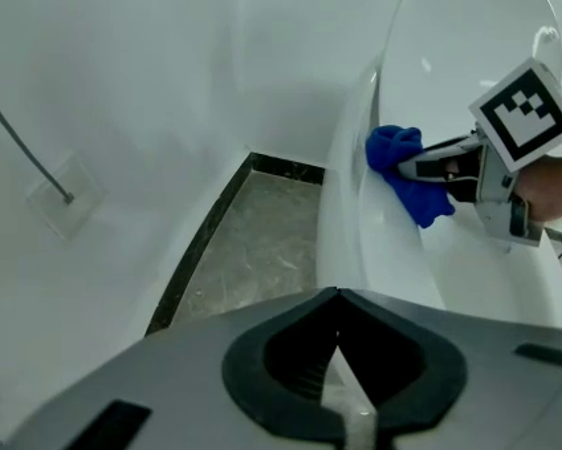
Where along the depth axis is the spot at pixel (208, 100), counting from the camera, in cm? A rough figure will do. Don't use digits.
Answer: forty-seven centimetres
Tell me how far into the scene the seat at (369, 251) sits, measured from the camera. Report lengths in cm. A rough figure will do. Don't use digits.
Answer: eighteen centimetres
How far does the camera sit from the cloth at (423, 202), in cm? A rough figure will do. Don't use digits.
Answer: nineteen centimetres
How far away does the spot at pixel (235, 266) sit from the point where this was shot, in cm? A rough figure will do. Don't use digits.
Answer: sixty-one centimetres
